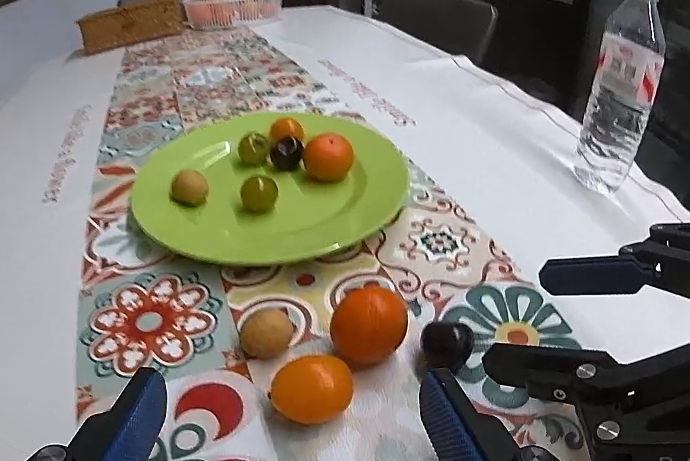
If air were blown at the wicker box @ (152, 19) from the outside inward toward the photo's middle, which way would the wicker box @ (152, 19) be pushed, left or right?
Right.
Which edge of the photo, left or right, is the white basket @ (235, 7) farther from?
Right.
